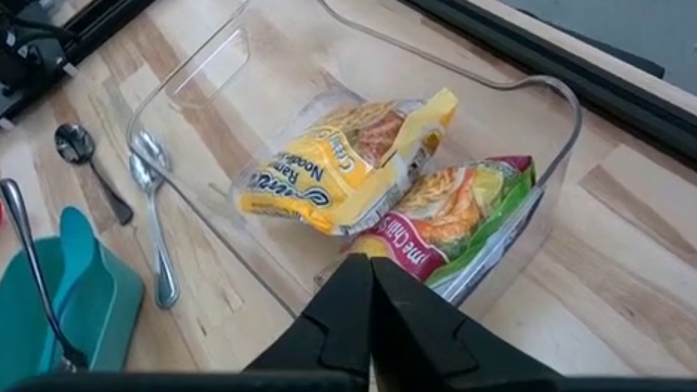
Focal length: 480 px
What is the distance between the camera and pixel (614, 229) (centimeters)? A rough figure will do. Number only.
29

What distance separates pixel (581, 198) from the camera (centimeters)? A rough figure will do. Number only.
31

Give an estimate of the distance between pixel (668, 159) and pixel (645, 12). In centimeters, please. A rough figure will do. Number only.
133

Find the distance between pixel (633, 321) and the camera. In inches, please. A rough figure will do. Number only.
10

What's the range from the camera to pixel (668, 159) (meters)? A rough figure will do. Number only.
0.30

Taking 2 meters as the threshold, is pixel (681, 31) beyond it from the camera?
no

